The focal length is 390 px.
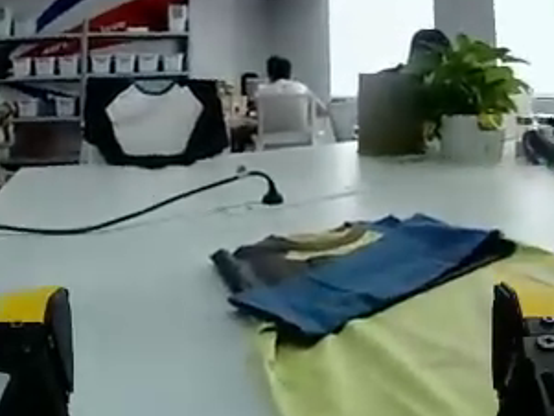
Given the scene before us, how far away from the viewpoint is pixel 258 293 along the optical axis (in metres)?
0.36

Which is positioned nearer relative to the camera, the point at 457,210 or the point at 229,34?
the point at 457,210

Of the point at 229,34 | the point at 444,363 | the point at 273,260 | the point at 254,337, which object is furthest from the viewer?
the point at 229,34

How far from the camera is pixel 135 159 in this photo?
1.07 meters

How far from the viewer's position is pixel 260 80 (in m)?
3.67

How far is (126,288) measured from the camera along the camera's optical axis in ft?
1.25

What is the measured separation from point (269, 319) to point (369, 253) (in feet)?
0.61

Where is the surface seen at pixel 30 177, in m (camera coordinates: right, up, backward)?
(-0.630, 0.043, -0.848)

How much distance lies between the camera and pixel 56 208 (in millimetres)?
623

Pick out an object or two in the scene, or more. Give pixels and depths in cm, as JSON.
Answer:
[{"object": "potted plant", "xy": [470, 96], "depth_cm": 92.7}, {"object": "small microphone", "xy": [269, 194], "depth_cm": 68.1}, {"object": "white table", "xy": [142, 289], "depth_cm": 38.0}, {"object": "pale yellow template sheet", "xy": [438, 409], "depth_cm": 20.8}, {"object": "folded dark blue garment", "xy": [356, 273], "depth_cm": 40.4}]

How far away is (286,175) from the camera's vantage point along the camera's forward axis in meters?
0.91

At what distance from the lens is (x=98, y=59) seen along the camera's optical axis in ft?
14.67

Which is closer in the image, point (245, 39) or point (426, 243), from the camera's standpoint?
point (426, 243)

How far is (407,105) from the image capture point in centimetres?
109.9

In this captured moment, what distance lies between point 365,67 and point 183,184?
11.732 ft

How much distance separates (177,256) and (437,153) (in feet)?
3.07

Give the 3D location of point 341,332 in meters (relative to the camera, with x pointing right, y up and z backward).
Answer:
(0.052, -0.105, -0.308)

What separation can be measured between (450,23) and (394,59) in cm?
83.7
